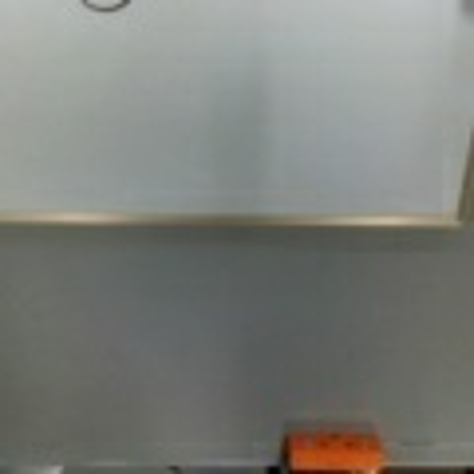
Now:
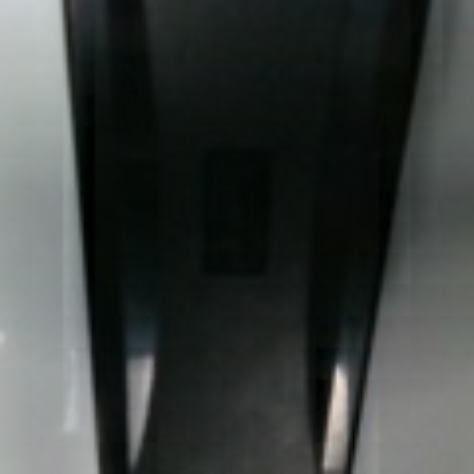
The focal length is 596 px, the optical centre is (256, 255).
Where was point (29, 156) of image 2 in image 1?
out of view
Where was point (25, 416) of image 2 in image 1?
[421, 27]
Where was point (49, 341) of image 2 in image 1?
out of view
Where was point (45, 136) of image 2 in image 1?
out of view
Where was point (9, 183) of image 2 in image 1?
out of view
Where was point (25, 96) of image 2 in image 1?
out of view
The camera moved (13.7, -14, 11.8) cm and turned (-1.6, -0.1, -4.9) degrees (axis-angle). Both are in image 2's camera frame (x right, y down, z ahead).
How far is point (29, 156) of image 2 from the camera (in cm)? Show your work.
Same point in image 1: out of view, so can't triangulate
Estimated depth: about 11.6 cm
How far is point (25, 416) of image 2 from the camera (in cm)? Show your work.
Same point in image 1: (421, 27)
Lens distortion: small
Without the rotation = (421, 27) rotated by (1.6, 0.1, 4.9) degrees = (444, 23)
Shift in x = 444 - 25 = 419 px
Pixels from centre = 444 - 256 = 188 px
Depth = (focal length * move right - pixels from centre * move ahead) / shift = (596 * 13.7 - 188 * 11.8) / 419 = (8165.2 - 2218.4) / 419 = 5946.8 / 419 = 14.2 cm
